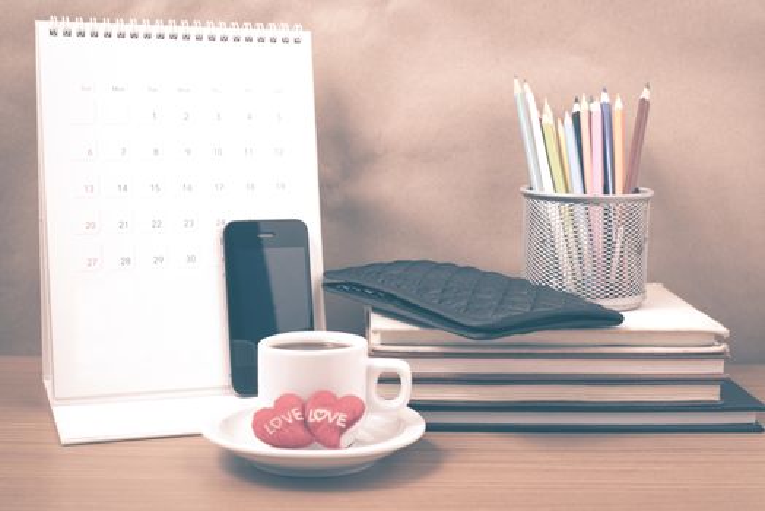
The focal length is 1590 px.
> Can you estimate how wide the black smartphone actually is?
2.1 inches
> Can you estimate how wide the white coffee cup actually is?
2.3 inches
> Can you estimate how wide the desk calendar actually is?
6.7 inches
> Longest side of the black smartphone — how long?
4.2 inches
